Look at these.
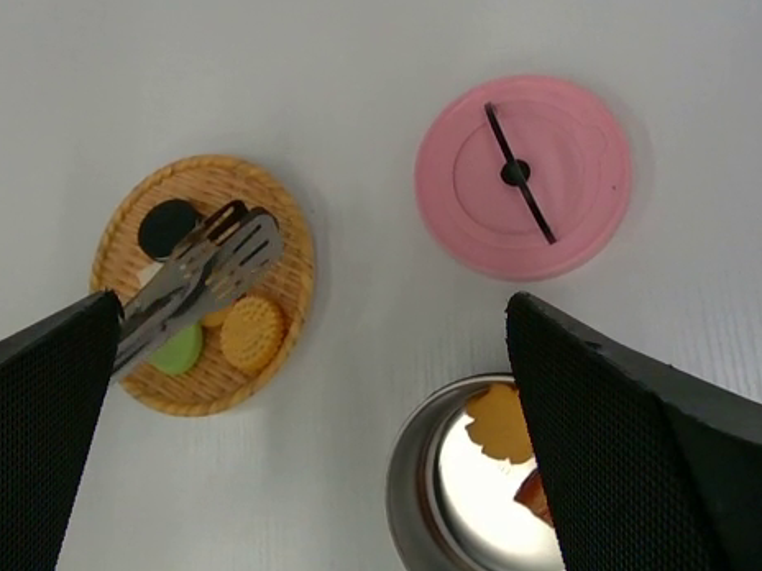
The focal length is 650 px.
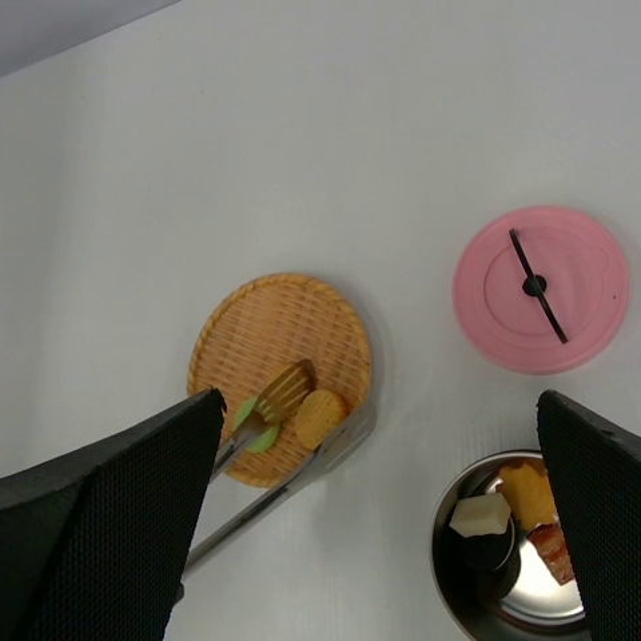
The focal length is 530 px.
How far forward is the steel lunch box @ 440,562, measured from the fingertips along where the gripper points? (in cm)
1.6 cm.
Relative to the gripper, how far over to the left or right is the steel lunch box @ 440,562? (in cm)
3.6 cm right.
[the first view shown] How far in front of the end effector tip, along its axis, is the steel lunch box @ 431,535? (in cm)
0.6 cm.
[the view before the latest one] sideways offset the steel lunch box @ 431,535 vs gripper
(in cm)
6.1 cm right.
